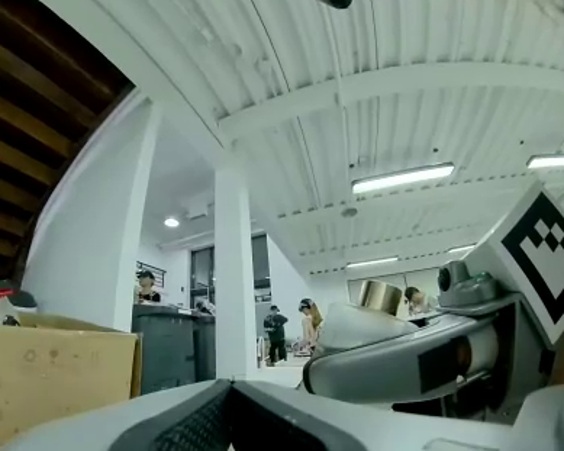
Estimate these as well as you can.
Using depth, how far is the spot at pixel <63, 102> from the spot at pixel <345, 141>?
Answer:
2.21 meters.
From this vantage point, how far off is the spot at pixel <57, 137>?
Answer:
1.06 meters.
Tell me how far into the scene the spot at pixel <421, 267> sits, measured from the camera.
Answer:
4.59 meters.
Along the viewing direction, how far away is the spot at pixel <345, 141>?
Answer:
2.04 meters.
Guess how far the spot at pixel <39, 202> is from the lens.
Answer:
1.12 meters.
